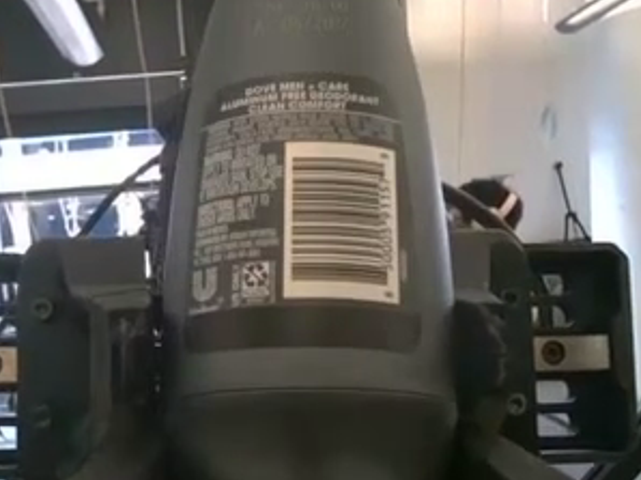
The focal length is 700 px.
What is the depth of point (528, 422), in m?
0.160
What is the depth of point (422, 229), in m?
0.098
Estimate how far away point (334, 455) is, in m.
0.085
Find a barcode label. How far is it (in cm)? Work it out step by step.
Position in the image: (343, 173)
Opposite edges: (285, 222), (396, 222)
Span in pixels = 396 − 285 = 111 px
True span ≈ 1.6 cm
Depth = focal length × true span / span in pixels = 700 × 1.6 / 111 = 10.1 cm
